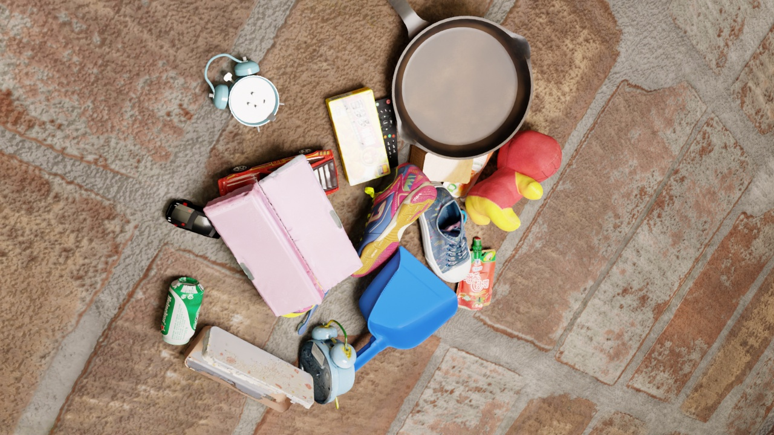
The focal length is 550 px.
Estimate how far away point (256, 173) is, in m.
0.86
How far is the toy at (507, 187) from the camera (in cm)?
103.4
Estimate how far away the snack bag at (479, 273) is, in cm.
115.4
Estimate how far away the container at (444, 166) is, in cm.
98.8
